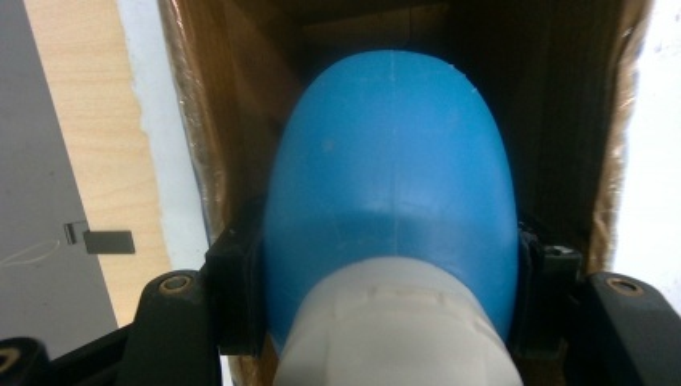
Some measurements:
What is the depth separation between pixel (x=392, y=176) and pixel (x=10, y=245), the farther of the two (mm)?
977

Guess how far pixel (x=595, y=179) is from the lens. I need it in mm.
80

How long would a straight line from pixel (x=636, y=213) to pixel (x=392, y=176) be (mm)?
256

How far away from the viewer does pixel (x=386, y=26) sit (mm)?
224

